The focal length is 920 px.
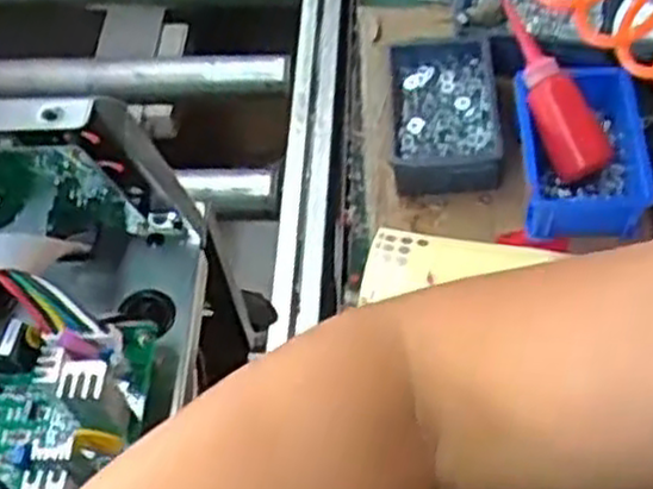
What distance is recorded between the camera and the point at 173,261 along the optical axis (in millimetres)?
490

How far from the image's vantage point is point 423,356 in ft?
0.93

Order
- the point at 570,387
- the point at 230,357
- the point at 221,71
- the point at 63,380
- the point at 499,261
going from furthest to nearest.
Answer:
the point at 221,71
the point at 499,261
the point at 230,357
the point at 63,380
the point at 570,387

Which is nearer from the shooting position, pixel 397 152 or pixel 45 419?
pixel 45 419

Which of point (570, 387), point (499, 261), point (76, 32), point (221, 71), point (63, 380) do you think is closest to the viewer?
point (570, 387)

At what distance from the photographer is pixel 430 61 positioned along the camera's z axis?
836 mm

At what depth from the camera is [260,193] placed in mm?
849

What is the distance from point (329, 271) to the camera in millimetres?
741

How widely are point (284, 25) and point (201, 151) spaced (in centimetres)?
23.2

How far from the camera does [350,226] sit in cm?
77.3

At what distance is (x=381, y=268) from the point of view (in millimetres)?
738

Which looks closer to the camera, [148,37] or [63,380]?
[63,380]

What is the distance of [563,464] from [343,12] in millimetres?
714

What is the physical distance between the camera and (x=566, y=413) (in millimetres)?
265

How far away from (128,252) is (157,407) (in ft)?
0.29

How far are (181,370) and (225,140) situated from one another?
85.4cm

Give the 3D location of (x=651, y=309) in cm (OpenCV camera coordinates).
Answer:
(9.2, 1.9, 25.4)

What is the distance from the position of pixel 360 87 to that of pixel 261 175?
0.397 feet

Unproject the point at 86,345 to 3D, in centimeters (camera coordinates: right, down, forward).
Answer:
(-10.7, 4.5, 41.6)

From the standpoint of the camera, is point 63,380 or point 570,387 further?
point 63,380

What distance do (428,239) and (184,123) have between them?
0.57 metres

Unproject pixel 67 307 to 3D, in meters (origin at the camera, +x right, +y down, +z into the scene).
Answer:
(-0.116, 0.028, 0.419)

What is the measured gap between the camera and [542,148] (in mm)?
762
